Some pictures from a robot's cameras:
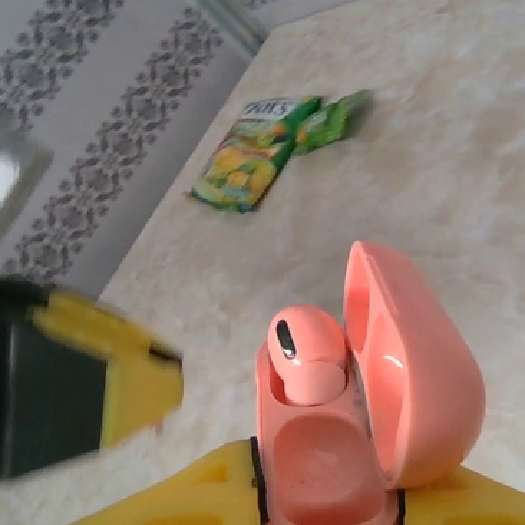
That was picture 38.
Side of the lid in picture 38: right.
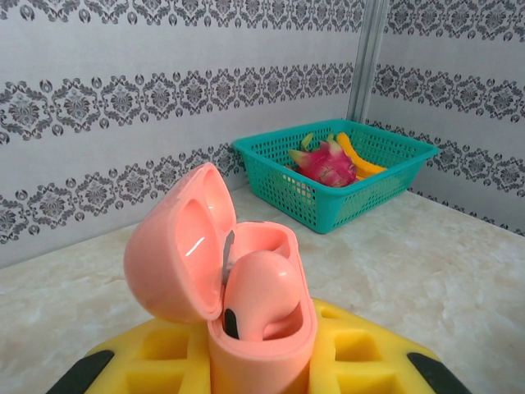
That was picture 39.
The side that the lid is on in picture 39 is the left.
